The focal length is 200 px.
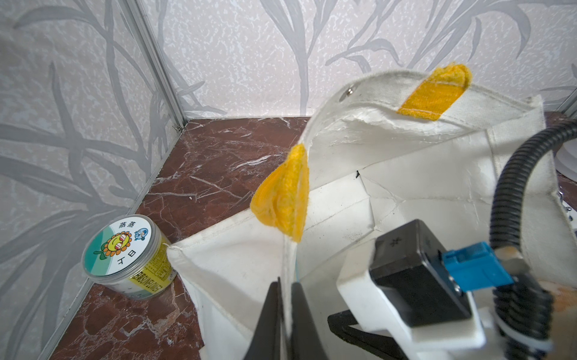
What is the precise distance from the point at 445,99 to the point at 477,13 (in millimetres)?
592

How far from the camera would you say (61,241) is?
0.32 metres

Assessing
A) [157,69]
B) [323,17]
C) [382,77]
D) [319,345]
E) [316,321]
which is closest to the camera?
[319,345]

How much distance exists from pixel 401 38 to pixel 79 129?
2.367 ft

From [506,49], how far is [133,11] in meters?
0.92

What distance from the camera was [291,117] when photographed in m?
0.61

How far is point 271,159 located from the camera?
0.49 metres

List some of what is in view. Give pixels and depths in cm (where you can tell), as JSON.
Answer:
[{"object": "canvas bag", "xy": [406, 186]}, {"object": "sunflower-label can", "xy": [124, 248], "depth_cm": 25.0}]

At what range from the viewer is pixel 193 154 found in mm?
503

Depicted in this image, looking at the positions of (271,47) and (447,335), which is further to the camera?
(271,47)

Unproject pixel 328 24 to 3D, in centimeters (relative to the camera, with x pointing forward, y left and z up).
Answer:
(49.3, -10.1, 35.4)

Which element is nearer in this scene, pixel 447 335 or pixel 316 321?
pixel 447 335

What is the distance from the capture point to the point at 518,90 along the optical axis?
603 millimetres

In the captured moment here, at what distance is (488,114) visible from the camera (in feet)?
0.52

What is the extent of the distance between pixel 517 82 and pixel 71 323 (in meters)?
1.11

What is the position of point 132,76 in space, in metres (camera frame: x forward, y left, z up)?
(0.470, 0.360, 0.223)

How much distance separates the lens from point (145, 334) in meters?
0.26

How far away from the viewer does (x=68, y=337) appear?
26.2cm
